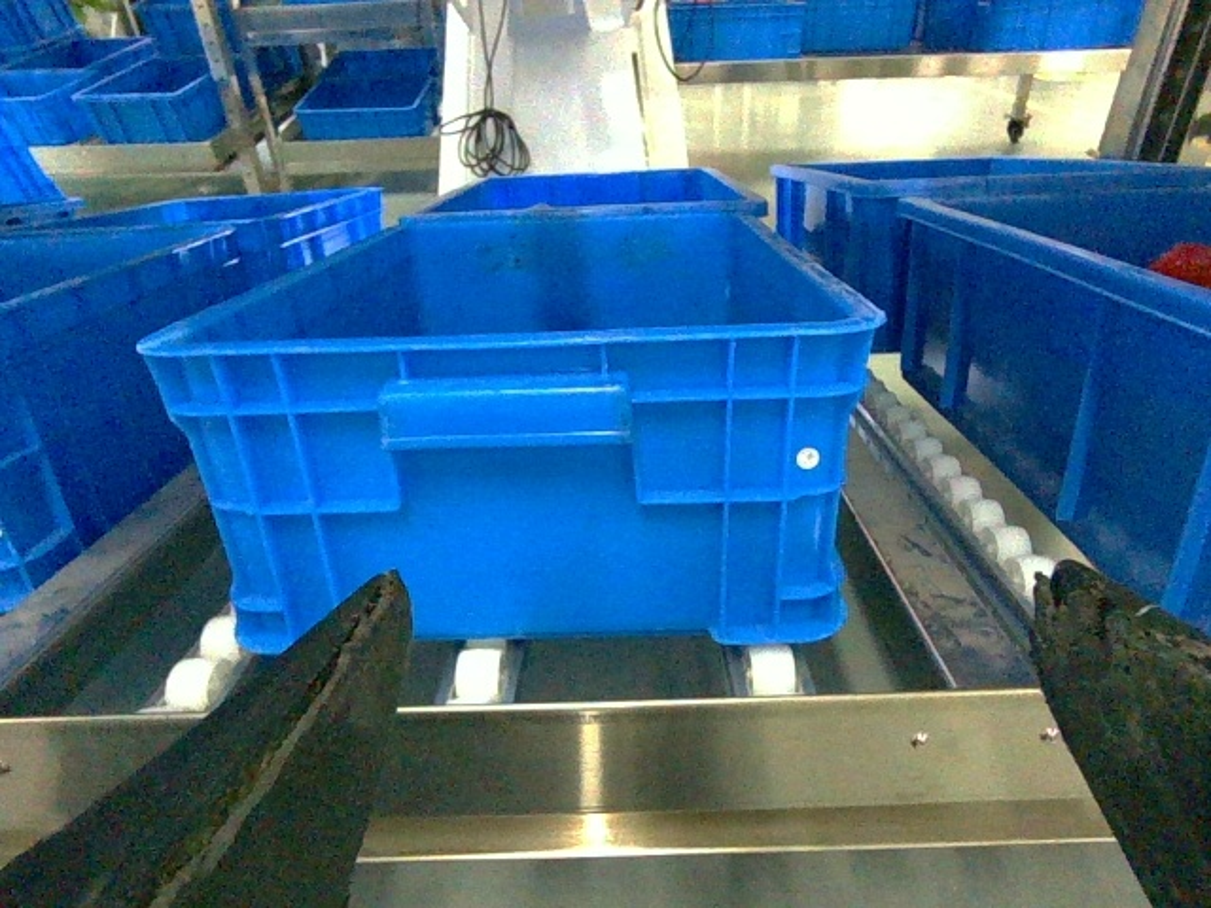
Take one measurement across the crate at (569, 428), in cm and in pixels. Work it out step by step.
Physical span ≈ 29.6 cm
Endpoints: (188, 436), (846, 423)
Apparent span = √((846 − 188)² + (436 − 423)²) = 658 px
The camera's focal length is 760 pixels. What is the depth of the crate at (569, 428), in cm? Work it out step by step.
Depth = focal length × physical span ÷ apparent span = 760 × 29.6 ÷ 658 = 34.2 cm
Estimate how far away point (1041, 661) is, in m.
0.100
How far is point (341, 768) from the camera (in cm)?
8.1
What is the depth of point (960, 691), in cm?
33.0
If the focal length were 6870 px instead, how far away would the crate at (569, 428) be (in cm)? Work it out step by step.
Depth = focal length × physical span ÷ apparent span = 6870 × 29.6 ÷ 658 = 309.0 cm
